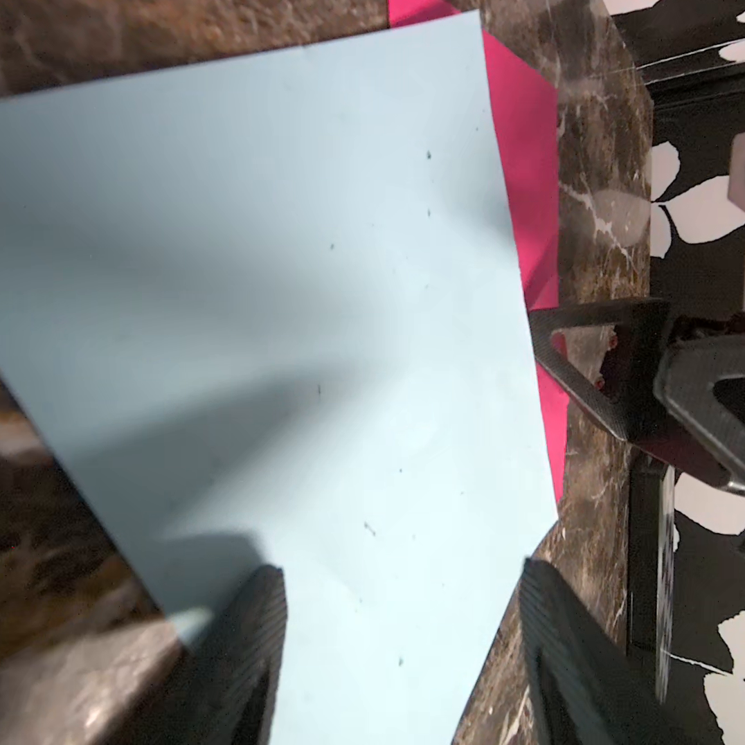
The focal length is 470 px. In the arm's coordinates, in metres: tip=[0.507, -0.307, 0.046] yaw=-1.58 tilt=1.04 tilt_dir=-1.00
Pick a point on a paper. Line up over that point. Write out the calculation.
Paper: at (216, 250)
Where the gripper would land: (315, 550)
Gap right in the image ~ -0.029 m
Gap up in the image ~ 0.062 m
Image right, in the arm's axes = (cos(yaw), sin(yaw)) = (cos(-1.58), sin(-1.58)) = (-0.009, -1.000)
Image up, in the arm's axes = (-sin(yaw), cos(yaw)) = (1.000, -0.009)
Move = gap right * image right + gap up * image up = -0.029 * (-0.009, -1.000) + 0.062 * (1.000, -0.009) = (0.062, 0.028) m
New position = tip + move = (0.507, -0.307) + (0.062, 0.028) = (0.569, -0.279) m
Distance to move = sqrt(0.062**2 + 0.028**2) = 0.068 m
Lined up before the move (within 0.02 m)? 0.068 >= 0.02, so no
